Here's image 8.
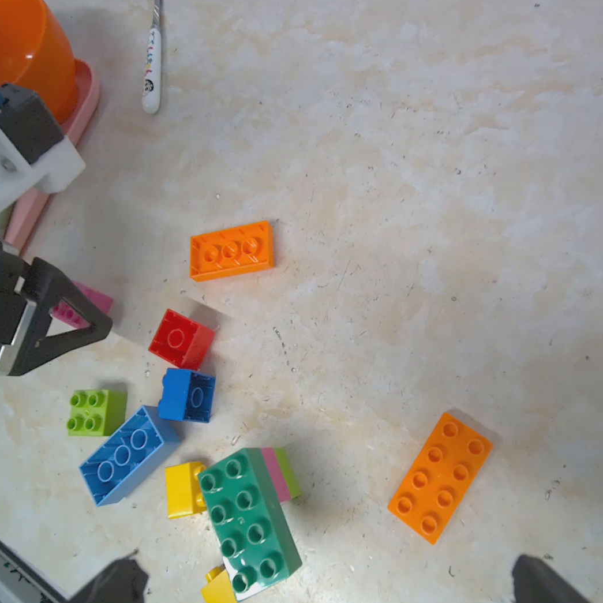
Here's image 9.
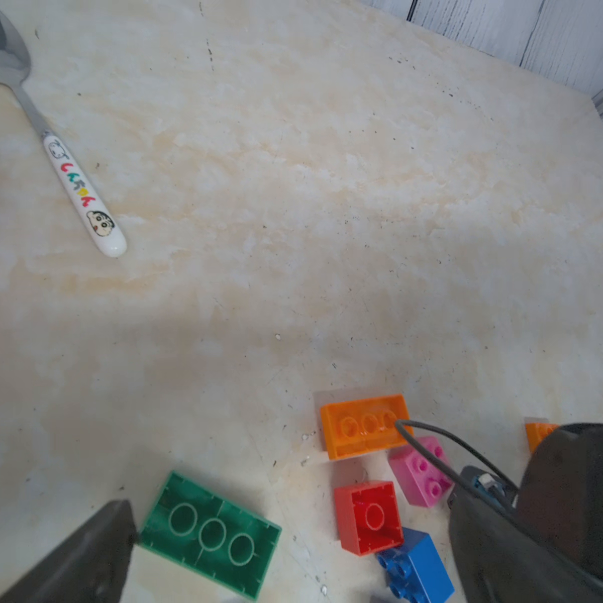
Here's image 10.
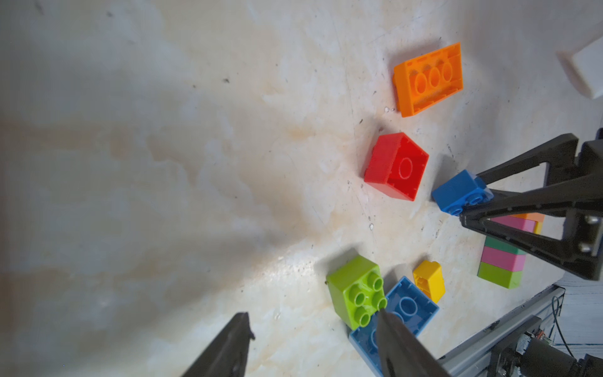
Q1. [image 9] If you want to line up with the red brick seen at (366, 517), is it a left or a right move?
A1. right

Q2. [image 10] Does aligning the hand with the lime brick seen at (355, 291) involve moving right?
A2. Yes.

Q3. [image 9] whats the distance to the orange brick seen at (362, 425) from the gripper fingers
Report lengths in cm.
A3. I estimate 13.0 cm.

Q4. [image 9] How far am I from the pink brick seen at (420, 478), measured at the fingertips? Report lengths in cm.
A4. Roughly 15.8 cm.

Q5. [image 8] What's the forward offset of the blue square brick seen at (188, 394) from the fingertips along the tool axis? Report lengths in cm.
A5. Approximately 15.4 cm.

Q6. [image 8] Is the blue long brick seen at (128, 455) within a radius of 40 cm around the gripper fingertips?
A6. Yes.

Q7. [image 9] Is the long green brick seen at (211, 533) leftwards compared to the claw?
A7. Yes.

